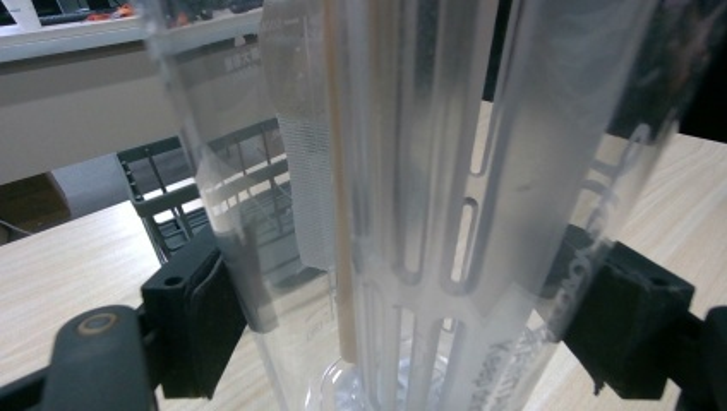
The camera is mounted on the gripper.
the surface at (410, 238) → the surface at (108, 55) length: 159 cm
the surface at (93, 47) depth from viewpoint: 123 cm
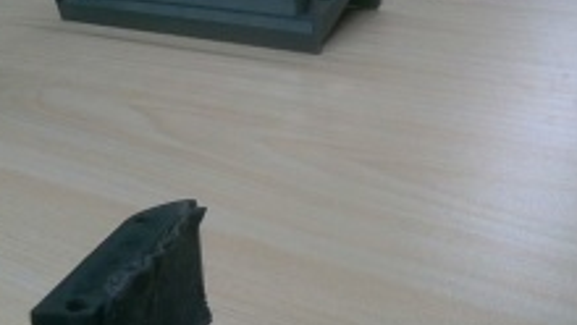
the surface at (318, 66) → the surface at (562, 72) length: 14 cm
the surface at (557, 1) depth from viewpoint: 41 cm
